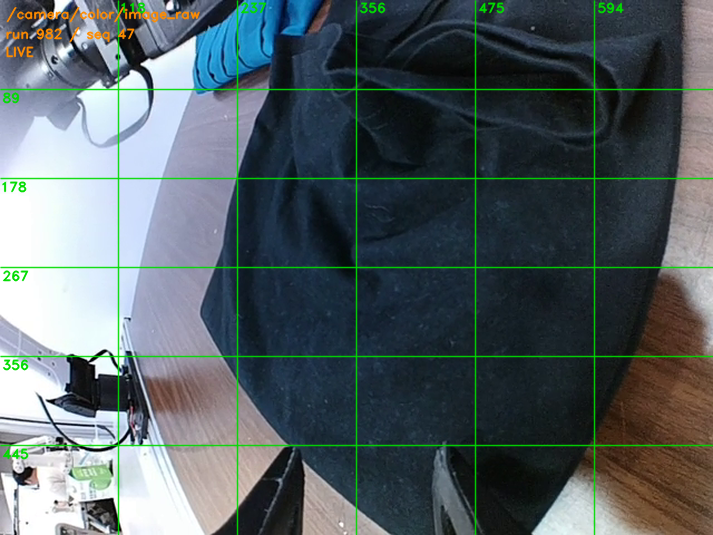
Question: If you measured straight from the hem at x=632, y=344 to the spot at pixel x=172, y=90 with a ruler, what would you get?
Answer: 30.6in

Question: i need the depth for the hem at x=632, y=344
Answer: 3.5in

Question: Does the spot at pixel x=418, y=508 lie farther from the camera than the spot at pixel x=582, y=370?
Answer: yes

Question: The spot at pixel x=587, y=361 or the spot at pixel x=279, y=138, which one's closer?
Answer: the spot at pixel x=587, y=361

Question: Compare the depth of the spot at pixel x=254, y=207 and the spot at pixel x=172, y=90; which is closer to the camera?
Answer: the spot at pixel x=254, y=207

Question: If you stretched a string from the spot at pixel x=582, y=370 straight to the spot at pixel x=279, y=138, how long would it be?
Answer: 8.7in

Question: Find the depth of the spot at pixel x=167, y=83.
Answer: 23.8in

